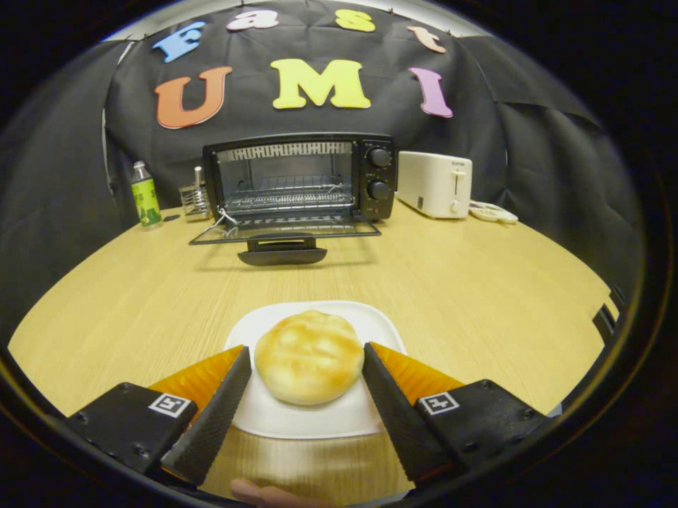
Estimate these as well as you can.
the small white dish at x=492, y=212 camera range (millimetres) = 518
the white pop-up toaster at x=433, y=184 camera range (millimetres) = 443
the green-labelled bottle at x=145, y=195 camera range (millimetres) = 404
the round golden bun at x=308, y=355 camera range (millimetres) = 117
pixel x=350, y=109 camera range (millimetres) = 659
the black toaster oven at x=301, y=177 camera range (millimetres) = 563
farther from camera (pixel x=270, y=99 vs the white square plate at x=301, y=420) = pixel x=270, y=99
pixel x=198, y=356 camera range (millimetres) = 150
